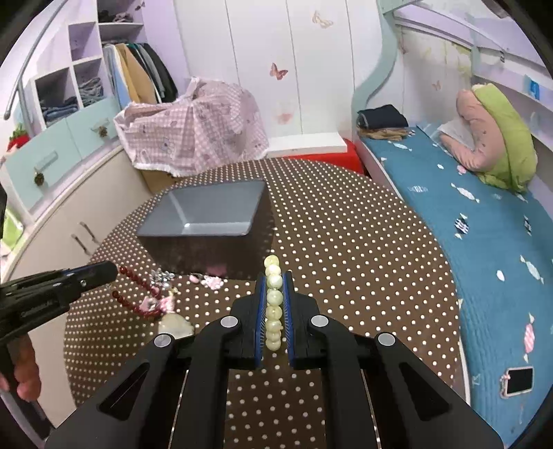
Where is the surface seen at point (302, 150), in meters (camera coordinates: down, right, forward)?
(-0.509, 0.189, 1.292)

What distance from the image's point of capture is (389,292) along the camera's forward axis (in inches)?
7.42

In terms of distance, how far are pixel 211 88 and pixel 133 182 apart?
0.762m

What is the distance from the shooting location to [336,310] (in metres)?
0.188

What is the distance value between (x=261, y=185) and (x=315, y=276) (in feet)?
0.406

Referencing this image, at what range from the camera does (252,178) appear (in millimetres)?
402

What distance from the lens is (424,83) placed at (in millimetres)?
1023

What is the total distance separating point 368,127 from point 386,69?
54.3 centimetres

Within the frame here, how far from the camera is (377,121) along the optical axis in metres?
1.121

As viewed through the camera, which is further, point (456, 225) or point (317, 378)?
point (456, 225)

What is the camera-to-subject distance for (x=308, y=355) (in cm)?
6.0

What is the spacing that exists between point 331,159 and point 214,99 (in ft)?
2.566

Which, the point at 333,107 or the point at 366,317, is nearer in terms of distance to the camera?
the point at 366,317

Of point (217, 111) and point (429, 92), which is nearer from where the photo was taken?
point (217, 111)

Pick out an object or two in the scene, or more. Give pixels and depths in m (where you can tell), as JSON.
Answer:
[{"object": "pale pendant", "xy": [174, 326], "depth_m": 0.188}, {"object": "pale yellow bead bracelet", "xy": [274, 304]}, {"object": "bed", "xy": [484, 242]}]

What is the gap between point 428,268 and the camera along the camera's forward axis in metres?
0.195

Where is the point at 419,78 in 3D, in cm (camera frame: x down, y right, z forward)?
(-114.0, 110.9, 101.6)

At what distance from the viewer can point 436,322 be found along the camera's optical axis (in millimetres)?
149
